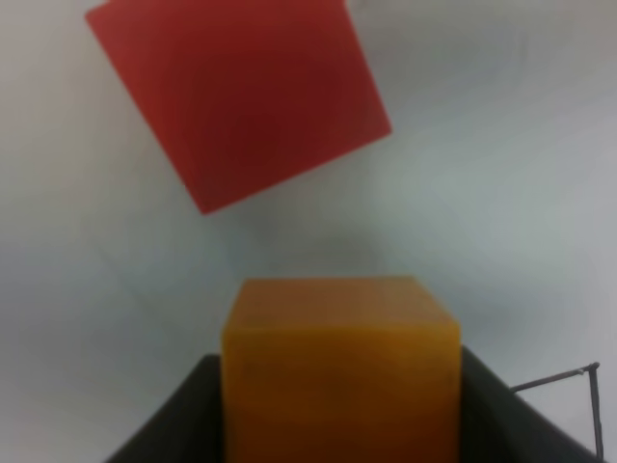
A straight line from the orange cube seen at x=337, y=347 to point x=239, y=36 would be 5.6 cm long.
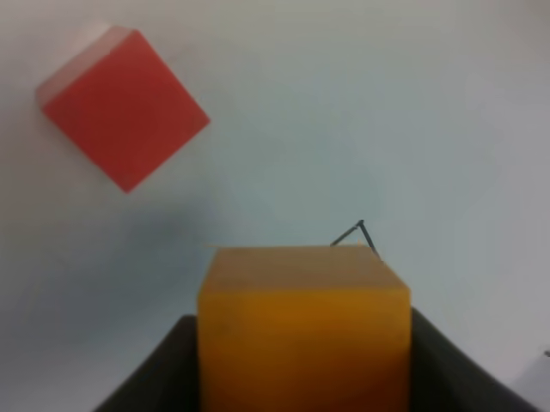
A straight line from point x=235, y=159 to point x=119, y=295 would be 8.4 cm long.
